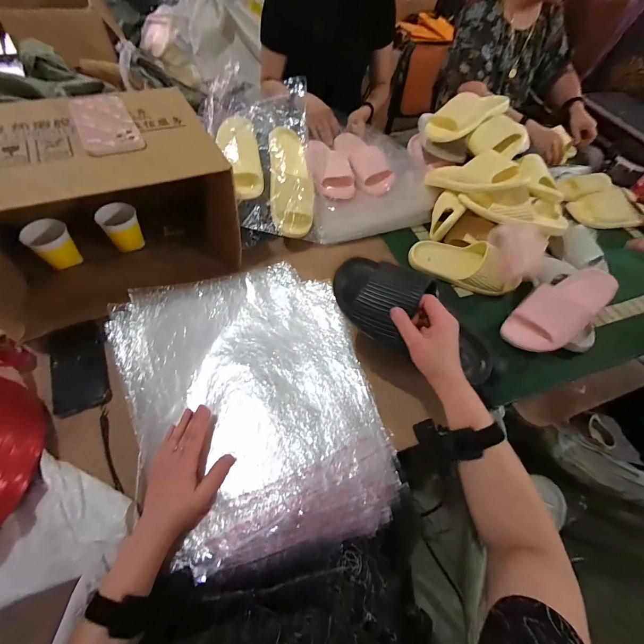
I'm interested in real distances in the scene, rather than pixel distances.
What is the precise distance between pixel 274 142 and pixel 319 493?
69.0 centimetres

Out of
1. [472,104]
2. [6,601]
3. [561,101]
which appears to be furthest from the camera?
[561,101]

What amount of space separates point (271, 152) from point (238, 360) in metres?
0.47

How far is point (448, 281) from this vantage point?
0.73 m

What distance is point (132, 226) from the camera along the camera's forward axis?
65.4 cm

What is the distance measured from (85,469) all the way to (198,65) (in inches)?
100.85

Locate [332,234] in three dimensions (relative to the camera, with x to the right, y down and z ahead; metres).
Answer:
(0.027, -0.215, 0.769)

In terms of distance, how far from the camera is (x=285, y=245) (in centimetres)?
76.1

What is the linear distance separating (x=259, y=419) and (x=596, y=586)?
79.6 centimetres

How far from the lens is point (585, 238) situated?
82.9 cm

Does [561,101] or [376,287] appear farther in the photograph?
[561,101]

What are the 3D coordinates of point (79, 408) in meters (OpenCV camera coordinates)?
(-0.388, 0.138, 0.500)

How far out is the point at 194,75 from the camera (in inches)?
82.24

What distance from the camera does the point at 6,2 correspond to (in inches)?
58.89

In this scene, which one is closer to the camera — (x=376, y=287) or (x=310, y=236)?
(x=376, y=287)

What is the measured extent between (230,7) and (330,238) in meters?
2.07

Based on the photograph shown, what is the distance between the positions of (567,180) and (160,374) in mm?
1290

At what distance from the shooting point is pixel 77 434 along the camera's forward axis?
0.47 m

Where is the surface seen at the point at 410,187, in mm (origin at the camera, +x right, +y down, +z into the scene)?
(237, -360, 835)

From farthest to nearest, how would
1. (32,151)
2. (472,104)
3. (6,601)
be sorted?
(472,104) > (32,151) > (6,601)

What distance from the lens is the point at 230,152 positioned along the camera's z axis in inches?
26.57

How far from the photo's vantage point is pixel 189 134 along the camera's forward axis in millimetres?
529

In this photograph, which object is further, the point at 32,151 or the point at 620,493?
the point at 620,493
